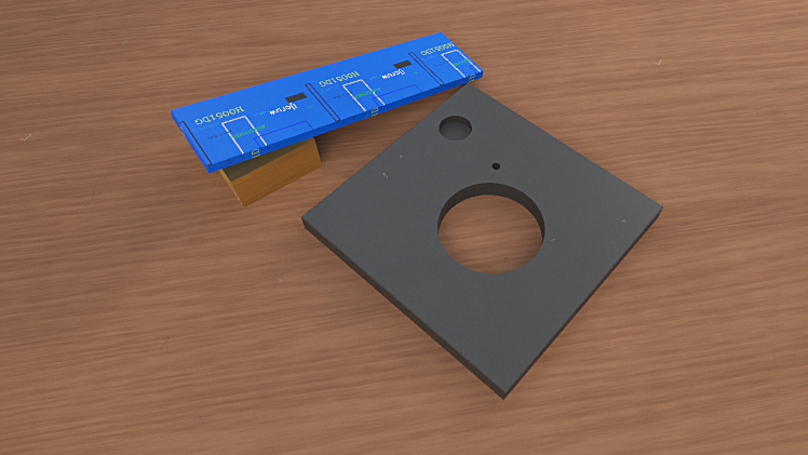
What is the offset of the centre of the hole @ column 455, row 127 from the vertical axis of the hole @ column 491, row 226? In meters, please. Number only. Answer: 0.064
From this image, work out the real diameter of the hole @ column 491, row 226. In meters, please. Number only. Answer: 0.051
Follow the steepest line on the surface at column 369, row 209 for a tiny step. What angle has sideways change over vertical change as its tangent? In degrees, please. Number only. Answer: 90
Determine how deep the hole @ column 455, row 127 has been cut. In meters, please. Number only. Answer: 0.005
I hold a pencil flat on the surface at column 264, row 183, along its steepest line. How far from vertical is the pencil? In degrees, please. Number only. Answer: 0
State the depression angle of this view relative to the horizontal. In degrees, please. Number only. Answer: 58
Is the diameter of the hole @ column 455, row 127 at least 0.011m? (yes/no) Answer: yes
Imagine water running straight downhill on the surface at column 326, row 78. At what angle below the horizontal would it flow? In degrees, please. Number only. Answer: 11
